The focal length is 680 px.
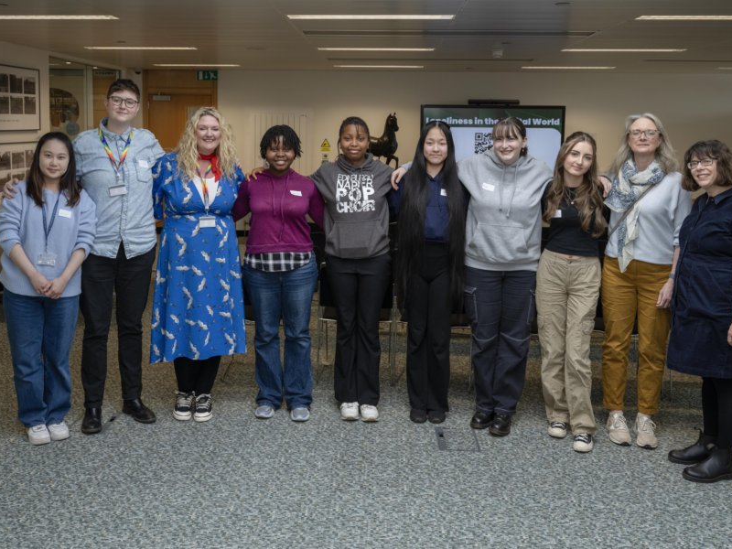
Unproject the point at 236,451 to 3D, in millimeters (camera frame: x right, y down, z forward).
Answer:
(-621, 850, 3273)

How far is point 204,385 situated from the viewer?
12.1 ft

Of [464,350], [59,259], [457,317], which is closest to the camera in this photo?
[59,259]

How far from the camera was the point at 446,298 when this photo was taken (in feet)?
11.4

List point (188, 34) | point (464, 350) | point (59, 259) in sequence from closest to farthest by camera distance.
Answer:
1. point (59, 259)
2. point (464, 350)
3. point (188, 34)

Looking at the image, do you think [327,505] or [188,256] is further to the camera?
[188,256]

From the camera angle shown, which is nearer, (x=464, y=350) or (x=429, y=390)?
(x=429, y=390)

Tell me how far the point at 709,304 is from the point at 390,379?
81.4 inches

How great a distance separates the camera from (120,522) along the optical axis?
8.59 feet

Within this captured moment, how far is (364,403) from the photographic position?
371cm

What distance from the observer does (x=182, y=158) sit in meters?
3.37

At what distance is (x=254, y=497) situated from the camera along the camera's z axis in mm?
2833

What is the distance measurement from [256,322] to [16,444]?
1278mm

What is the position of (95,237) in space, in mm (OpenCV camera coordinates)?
(-1288, -177, 3259)

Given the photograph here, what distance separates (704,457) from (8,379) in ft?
13.0

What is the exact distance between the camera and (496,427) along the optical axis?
3.49 metres

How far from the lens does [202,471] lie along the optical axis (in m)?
3.05

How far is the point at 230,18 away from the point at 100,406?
3.53 meters

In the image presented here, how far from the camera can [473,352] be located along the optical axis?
3.57 metres

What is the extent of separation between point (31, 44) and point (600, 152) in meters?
7.89

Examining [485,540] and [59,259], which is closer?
[485,540]

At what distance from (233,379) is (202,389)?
68 cm

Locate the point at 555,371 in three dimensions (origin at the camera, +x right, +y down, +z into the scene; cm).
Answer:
(98, 50, 349)
